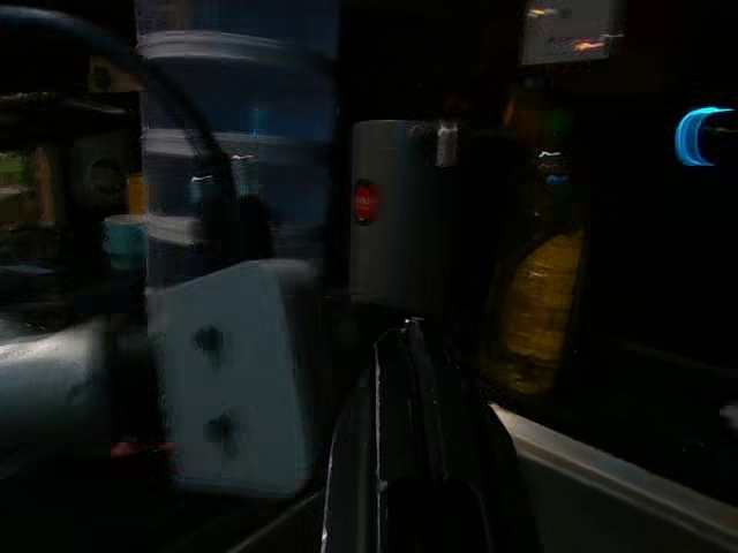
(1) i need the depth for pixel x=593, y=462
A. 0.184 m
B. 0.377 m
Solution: B
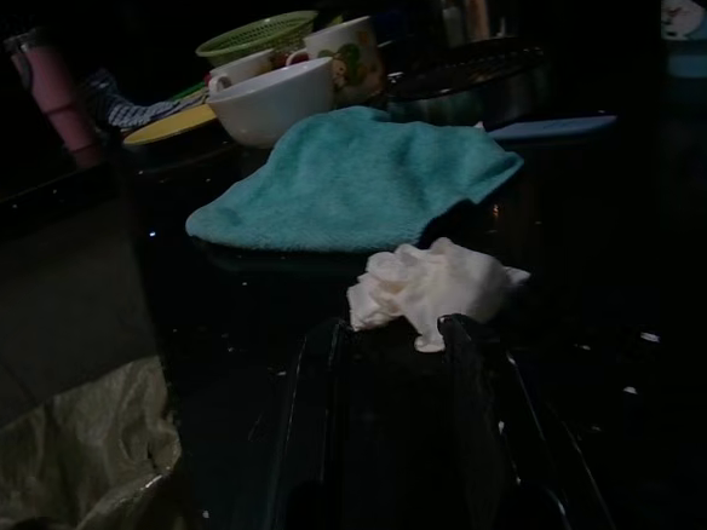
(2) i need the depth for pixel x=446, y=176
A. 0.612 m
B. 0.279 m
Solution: B
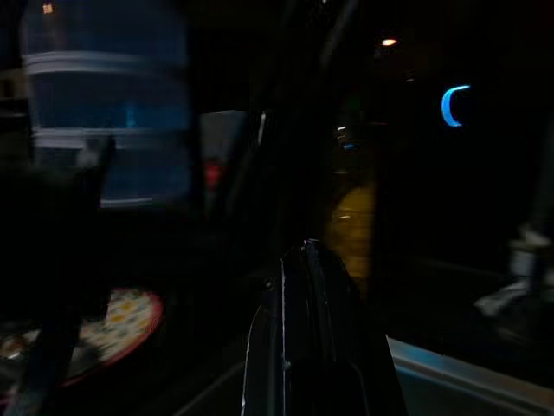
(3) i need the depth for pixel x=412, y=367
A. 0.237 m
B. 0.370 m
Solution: B
